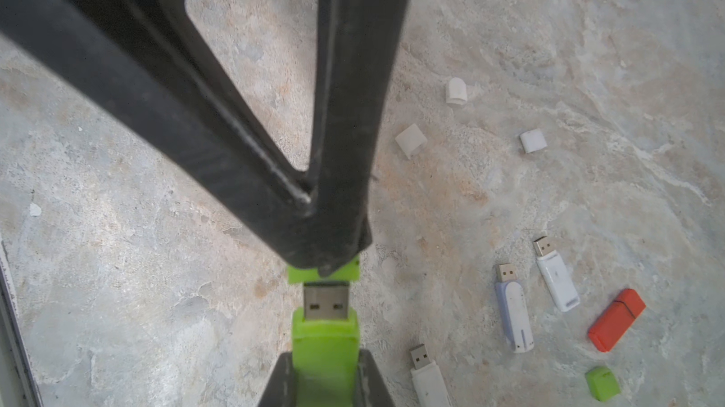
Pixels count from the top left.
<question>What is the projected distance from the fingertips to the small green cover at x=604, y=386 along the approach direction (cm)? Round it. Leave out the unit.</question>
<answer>8</answer>
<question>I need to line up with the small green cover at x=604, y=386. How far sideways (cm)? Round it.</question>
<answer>right: 21</answer>
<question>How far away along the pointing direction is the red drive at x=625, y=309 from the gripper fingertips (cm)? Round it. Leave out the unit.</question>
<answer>12</answer>
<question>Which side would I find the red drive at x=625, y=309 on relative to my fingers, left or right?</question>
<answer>right</answer>
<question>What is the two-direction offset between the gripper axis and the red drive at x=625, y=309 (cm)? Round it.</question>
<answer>right: 24; down: 10</answer>
